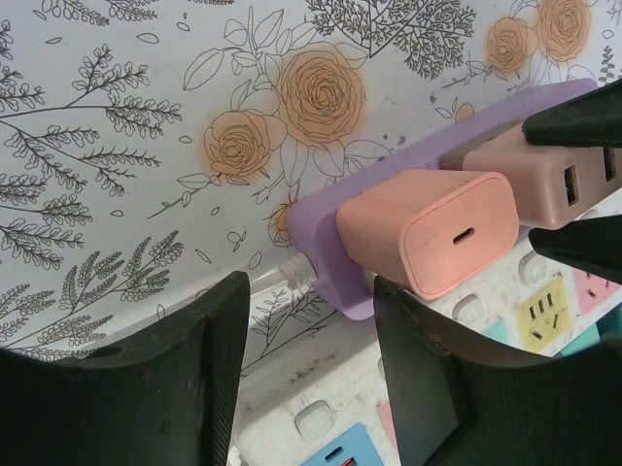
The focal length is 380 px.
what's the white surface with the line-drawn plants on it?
It looks like a tablecloth or sheet printed with flowers and leafy sprigs.
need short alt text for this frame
Dark gripper fingers around a purple holder with peach slotted blocks, over a floral-print surface.
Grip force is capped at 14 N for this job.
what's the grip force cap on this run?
The grip force cap is 14 N.
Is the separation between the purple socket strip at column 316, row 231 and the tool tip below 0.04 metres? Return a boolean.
True
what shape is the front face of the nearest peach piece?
It's roughly a rectangle with rounded corners.
